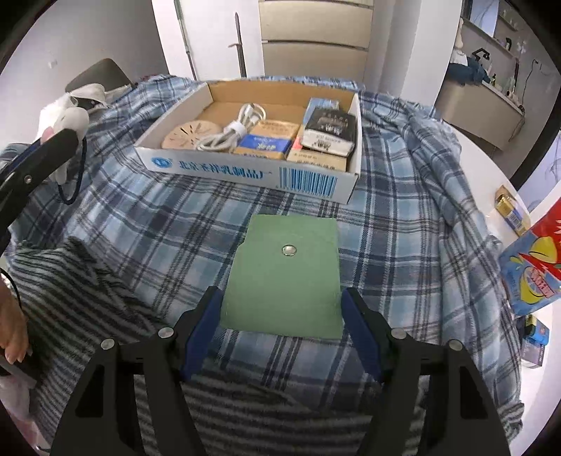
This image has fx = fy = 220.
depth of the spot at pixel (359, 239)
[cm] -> 18 cm.
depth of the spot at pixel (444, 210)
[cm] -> 17 cm.
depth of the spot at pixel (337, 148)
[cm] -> 19 cm.
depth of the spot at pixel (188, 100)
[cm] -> 25 cm.
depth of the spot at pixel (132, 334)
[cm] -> 11 cm.
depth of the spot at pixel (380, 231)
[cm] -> 18 cm.
